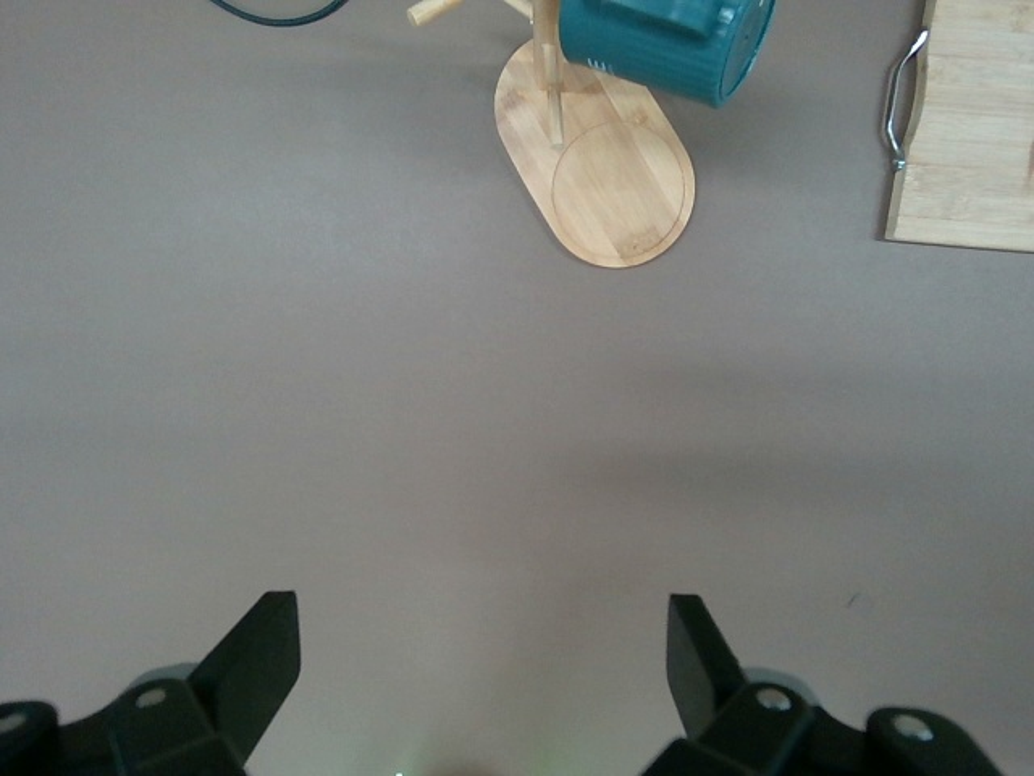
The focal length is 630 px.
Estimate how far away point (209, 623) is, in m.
0.657
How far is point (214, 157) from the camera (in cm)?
57.5
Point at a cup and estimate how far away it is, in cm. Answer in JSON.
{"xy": [671, 46], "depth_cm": 32.3}
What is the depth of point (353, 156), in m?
0.573
